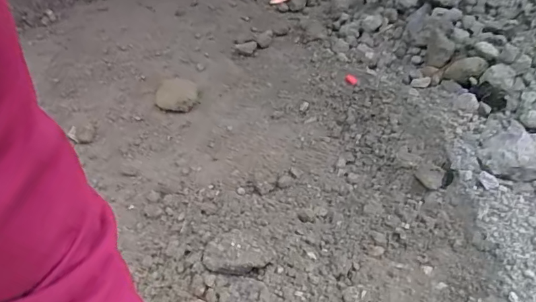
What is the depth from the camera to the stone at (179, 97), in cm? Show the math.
Edge pixels: (155, 95), (198, 95)
Physical size across the view ≈ 16.3 cm
Apparent size = 198 - 155 = 43 px
Focal length ≈ 440 px
Distance from the camera = focal length * physical size / apparent size = 440 * 16.3 / 43 = 166.8 cm
